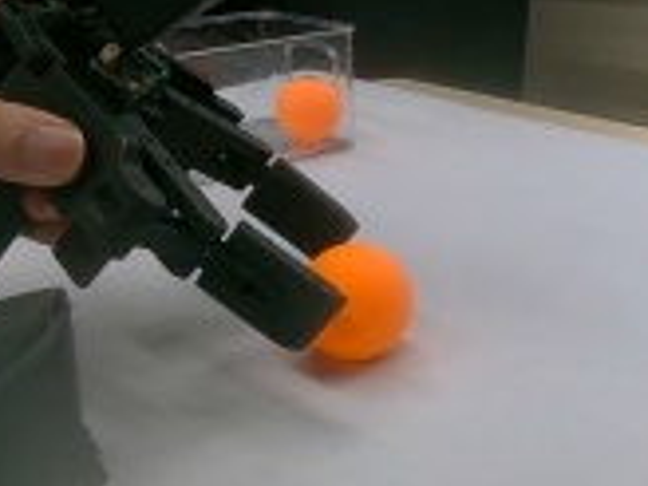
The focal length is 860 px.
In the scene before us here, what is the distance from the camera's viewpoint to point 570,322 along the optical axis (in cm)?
30.9

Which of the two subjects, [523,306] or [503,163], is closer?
[523,306]

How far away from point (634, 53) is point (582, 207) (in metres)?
1.44

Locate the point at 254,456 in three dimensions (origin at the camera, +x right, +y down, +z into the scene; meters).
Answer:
(-0.019, 0.062, 0.249)

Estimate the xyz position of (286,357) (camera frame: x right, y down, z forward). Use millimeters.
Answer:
(-12, 40, 300)

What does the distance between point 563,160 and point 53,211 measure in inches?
11.97

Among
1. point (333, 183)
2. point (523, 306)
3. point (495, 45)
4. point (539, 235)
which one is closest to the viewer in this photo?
point (523, 306)

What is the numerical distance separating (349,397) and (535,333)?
7.5cm

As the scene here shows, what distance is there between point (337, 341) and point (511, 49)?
39.67 inches

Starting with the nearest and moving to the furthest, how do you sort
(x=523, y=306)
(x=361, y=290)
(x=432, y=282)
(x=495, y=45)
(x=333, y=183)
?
(x=361, y=290), (x=523, y=306), (x=432, y=282), (x=333, y=183), (x=495, y=45)

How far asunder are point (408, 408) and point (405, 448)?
20 mm

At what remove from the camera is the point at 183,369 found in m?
0.30

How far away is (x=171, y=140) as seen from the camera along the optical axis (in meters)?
0.31

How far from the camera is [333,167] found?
0.49 metres

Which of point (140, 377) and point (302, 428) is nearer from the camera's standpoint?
point (302, 428)

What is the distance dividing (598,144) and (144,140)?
0.32 metres

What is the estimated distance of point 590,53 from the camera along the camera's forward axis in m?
1.79

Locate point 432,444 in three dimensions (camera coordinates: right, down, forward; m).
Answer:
(0.032, 0.059, 0.247)

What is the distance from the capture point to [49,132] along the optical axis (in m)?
0.24

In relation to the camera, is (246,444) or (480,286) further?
(480,286)

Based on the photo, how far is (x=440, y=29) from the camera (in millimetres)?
1102

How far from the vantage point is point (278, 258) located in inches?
9.81

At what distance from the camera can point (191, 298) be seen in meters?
0.35
